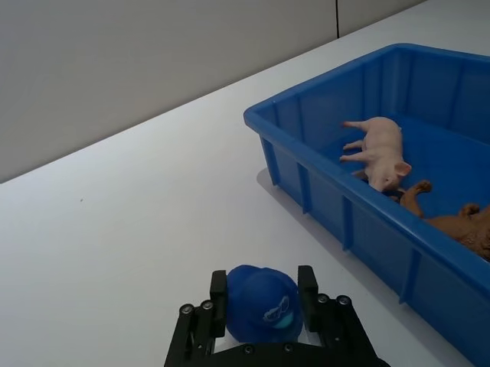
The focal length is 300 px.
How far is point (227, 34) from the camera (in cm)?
45.9
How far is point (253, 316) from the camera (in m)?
0.15
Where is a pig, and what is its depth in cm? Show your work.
Pixel: (381, 154)
Edge pixels: (340, 160), (401, 151)
Span in pixels = sqrt((401 - 340)^2 + (160 - 151)^2) = 62 px
Actual span: about 4.5 cm
Depth = focal length * actual span / span in pixels = 300 * 4.5 / 62 = 21.8 cm
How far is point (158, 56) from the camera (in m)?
0.42
